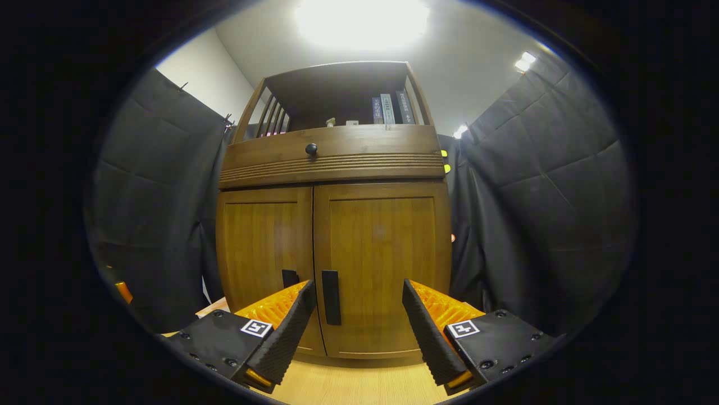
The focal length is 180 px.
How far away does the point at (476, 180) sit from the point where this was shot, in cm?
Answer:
104.5 cm.
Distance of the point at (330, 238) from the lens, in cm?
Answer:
33.7 cm.
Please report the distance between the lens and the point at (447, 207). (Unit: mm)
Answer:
329 mm.
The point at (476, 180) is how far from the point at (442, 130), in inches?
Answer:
28.0 in.
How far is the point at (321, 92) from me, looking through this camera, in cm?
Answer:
63.0 cm.
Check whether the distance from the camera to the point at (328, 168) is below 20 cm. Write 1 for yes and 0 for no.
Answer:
0
